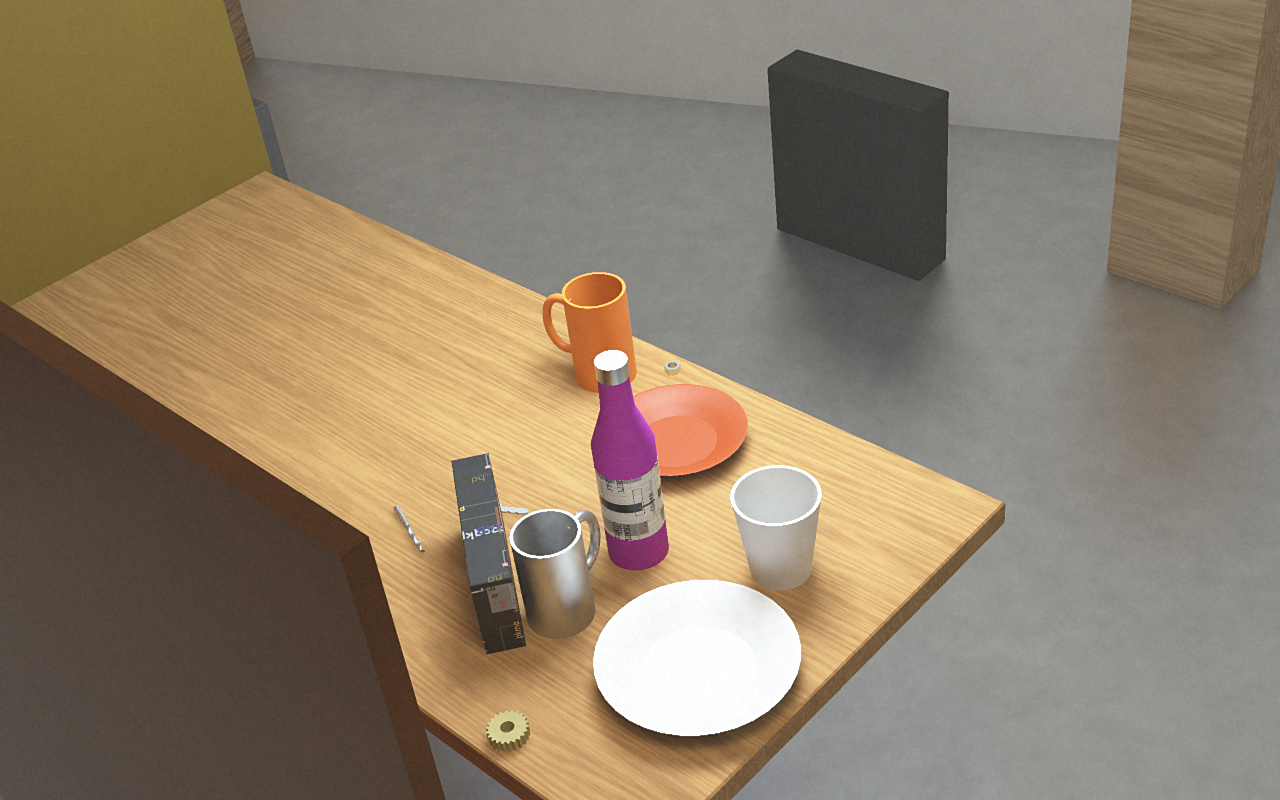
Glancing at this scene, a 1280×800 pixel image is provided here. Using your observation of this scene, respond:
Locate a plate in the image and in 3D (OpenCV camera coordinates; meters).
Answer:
(697, 657), at (0.052, 0.231, 1.379)

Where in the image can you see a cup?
[777,544]

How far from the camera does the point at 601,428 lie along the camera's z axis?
139.7 cm

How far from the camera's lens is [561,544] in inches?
56.37

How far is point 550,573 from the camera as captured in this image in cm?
137.0

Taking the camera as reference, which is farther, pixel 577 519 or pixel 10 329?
pixel 577 519

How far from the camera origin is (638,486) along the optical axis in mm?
1419

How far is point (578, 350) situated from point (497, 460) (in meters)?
0.154

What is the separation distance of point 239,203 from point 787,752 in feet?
3.891

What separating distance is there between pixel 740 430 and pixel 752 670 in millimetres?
321

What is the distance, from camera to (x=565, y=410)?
1.694m

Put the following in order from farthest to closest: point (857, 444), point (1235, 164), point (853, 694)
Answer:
point (1235, 164)
point (853, 694)
point (857, 444)

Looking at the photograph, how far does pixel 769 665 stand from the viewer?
1.356m

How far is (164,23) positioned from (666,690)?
3.910 feet

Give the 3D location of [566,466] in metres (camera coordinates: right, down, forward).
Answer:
(-0.077, 0.070, 1.617)

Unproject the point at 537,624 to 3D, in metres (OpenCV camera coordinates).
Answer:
(-0.095, 0.207, 1.418)

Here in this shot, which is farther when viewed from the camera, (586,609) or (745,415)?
(745,415)

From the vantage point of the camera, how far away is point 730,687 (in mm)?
1347

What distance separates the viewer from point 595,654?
136.8 centimetres
